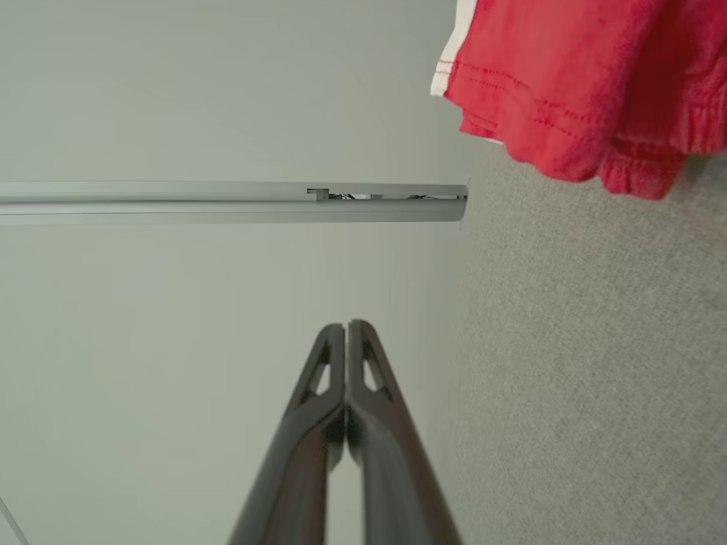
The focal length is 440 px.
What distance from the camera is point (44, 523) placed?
0.934 meters

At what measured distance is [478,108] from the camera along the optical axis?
0.690 ft

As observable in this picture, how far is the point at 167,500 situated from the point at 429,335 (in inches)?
27.32

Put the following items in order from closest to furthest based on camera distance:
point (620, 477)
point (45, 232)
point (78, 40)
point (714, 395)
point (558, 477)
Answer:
point (714, 395) < point (620, 477) < point (558, 477) < point (78, 40) < point (45, 232)

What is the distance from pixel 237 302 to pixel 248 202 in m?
0.181

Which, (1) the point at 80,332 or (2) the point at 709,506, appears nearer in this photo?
(2) the point at 709,506

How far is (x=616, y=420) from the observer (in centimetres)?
18.6

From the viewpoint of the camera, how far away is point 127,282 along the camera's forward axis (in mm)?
741

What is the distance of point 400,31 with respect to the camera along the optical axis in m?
0.635

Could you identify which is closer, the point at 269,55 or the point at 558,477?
the point at 558,477

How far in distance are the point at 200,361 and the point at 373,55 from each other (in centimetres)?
60.3

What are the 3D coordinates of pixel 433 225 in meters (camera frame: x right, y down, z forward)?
(0.115, -0.077, 0.751)

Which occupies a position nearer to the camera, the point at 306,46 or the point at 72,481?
the point at 306,46

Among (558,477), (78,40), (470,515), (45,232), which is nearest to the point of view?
(558,477)

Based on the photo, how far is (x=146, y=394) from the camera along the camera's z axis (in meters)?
0.828

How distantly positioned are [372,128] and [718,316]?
1.951 feet

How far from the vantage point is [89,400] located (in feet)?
2.686

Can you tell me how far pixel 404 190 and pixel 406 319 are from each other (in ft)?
0.777

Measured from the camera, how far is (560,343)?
234mm

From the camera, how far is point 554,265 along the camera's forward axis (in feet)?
0.804

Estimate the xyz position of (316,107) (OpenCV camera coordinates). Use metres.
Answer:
(-0.072, -0.244, 0.664)

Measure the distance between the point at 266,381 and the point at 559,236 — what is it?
2.319 ft

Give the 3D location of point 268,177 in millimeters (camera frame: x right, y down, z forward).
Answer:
(-153, -149, 698)
